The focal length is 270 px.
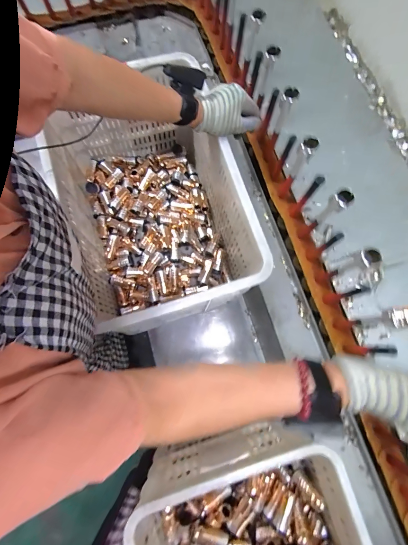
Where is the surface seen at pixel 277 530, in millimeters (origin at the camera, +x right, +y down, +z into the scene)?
(139, 485, 514)

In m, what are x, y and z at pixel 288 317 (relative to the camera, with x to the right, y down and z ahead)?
(0.177, 0.094, 0.574)

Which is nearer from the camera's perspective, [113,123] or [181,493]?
[181,493]

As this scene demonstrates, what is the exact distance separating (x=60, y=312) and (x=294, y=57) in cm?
105.6

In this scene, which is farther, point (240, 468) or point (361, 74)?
point (361, 74)

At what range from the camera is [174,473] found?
51.5 cm

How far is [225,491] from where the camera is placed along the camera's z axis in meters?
0.549

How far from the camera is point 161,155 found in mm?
828

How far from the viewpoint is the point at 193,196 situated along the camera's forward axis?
2.506ft

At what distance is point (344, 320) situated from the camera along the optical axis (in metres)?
0.565

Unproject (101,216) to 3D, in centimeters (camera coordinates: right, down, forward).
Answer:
(-28.1, -15.4, 74.7)

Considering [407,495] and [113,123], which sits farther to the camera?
[113,123]

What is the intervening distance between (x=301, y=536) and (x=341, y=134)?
0.895 meters

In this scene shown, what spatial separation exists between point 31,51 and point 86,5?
27.80 inches

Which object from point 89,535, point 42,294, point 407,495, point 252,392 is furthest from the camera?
point 89,535

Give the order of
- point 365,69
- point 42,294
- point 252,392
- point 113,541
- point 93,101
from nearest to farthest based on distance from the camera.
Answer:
point 42,294, point 252,392, point 93,101, point 113,541, point 365,69

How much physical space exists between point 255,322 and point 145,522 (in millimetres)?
475

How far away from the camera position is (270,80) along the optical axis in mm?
927

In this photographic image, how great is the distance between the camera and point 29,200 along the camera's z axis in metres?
0.243

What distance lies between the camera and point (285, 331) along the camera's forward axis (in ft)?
1.866

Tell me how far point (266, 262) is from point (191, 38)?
0.713 metres

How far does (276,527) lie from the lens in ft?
1.698

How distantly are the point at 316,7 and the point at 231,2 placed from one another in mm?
382
